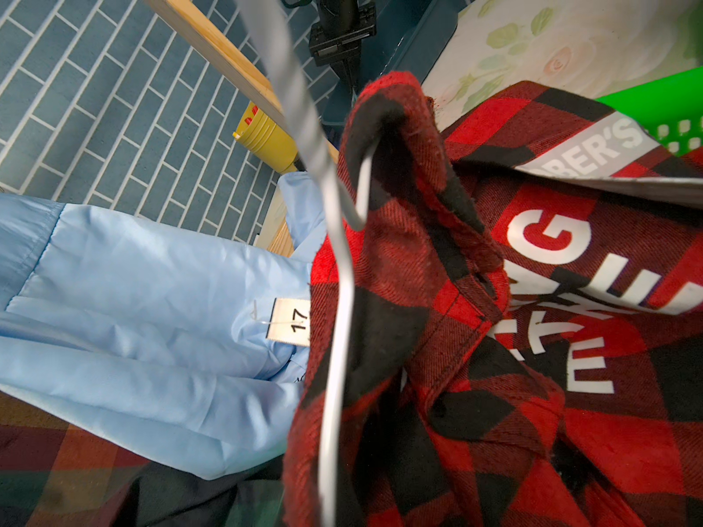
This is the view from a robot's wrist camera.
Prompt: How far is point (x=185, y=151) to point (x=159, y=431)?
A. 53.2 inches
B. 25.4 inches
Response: B. 25.4 inches

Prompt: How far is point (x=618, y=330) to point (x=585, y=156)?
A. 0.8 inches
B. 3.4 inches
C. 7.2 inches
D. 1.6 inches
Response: B. 3.4 inches

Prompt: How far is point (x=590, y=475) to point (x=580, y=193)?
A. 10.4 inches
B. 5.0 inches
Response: B. 5.0 inches

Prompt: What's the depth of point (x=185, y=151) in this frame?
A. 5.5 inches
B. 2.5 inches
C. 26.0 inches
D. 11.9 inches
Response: C. 26.0 inches

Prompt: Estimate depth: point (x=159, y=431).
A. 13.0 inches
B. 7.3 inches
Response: B. 7.3 inches

